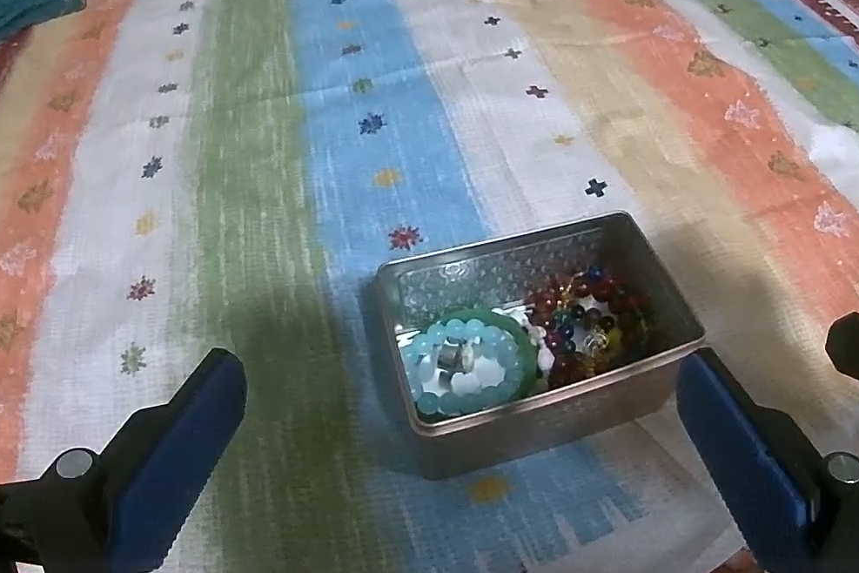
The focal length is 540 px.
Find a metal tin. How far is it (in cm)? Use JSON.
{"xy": [492, 275], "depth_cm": 29.4}
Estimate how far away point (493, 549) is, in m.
0.21
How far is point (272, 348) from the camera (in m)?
0.29
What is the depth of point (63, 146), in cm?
40.4
